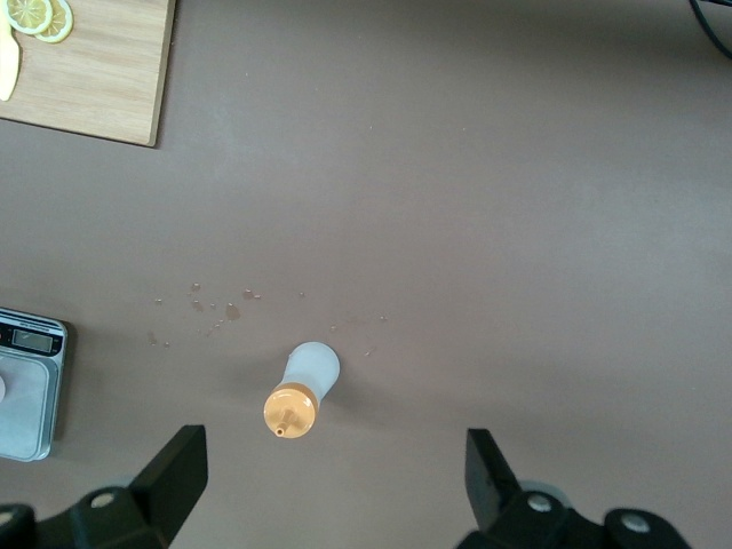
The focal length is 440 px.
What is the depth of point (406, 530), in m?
0.626
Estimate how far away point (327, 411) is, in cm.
61.3
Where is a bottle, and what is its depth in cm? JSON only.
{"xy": [313, 365], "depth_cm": 54.0}
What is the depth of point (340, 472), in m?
0.622
